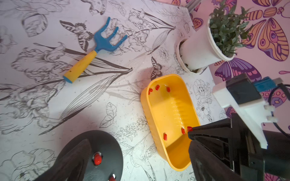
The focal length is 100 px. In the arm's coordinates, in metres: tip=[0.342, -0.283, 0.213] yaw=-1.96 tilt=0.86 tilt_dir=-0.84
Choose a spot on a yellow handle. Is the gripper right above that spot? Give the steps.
Yellow handle: at (81, 66)
Where the gripper would land: (104, 130)
Gap right in the picture ≈ -0.074 m
Gap up in the picture ≈ 0.145 m
Picture right, in the arm's axes = (cos(yaw), sin(yaw)) = (cos(-1.96), sin(-1.96)) = (-0.379, -0.925)
Picture up, in the arm's axes = (-sin(yaw), cos(yaw)) = (0.925, -0.379)
Move = gap right · picture right + gap up · picture up = -0.074 · (-0.379, -0.925) + 0.145 · (0.925, -0.379) = (0.162, 0.013) m
Goal = tip + move = (0.342, -0.283) + (0.162, 0.013) = (0.504, -0.270) m
Length of the move = √(0.162² + 0.013²) = 0.163 m
Lined up (within 0.02 m)? 0.163 ≥ 0.02, so no
